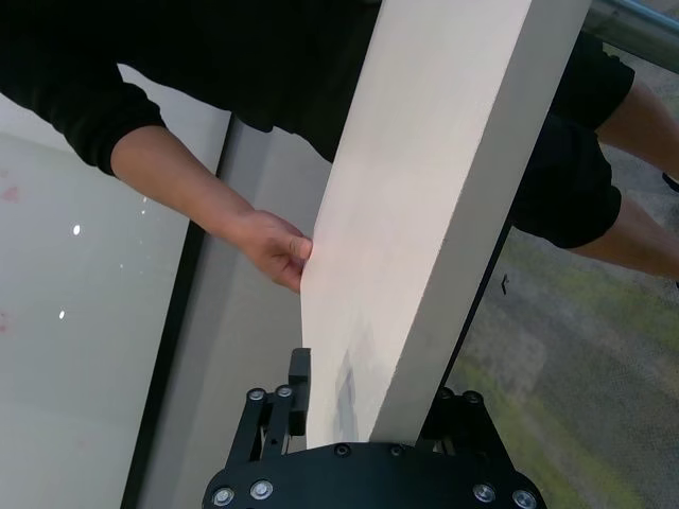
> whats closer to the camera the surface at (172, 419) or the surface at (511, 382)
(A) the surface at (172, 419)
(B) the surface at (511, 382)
B
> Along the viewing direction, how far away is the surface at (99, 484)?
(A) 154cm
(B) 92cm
A
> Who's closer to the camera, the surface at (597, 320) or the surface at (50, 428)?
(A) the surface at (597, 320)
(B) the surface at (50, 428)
A
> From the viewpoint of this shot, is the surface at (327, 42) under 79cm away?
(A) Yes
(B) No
A
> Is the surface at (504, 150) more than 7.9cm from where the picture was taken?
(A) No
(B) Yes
B
